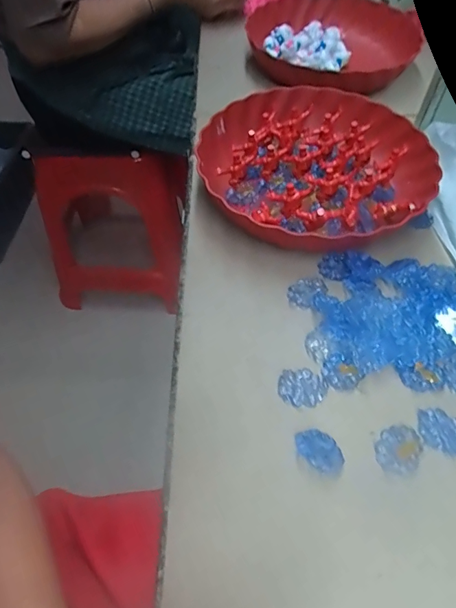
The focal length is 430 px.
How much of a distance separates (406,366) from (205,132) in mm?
313

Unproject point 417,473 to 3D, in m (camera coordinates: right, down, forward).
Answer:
(0.137, 0.122, 0.313)

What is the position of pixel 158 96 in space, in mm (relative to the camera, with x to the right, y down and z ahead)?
(-124, -371, 774)

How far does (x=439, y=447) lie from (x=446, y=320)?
106 millimetres

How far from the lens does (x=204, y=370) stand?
0.361 meters

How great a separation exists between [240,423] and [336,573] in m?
0.117

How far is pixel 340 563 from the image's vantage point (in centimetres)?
29.0

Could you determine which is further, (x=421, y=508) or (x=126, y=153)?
(x=126, y=153)

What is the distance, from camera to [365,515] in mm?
302

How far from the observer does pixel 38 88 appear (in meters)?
0.795

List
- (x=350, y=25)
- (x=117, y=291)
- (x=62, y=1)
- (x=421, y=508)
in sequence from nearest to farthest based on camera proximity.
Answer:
(x=421, y=508) < (x=62, y=1) < (x=350, y=25) < (x=117, y=291)

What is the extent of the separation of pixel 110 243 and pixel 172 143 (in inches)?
33.06

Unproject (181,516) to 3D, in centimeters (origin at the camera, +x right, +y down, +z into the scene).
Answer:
(-3.2, 14.7, 29.9)

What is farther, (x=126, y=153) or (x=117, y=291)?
(x=117, y=291)

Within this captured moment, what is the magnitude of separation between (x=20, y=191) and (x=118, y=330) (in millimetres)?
489

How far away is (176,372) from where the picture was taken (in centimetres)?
36.1

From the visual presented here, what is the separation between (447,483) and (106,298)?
1.061 meters

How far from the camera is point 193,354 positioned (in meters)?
0.371

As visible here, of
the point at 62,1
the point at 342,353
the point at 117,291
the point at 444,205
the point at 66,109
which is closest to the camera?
the point at 342,353

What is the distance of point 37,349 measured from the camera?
1.291 metres

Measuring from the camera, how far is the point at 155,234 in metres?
1.097

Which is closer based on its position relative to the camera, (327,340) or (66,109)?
(327,340)

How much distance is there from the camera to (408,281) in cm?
39.8
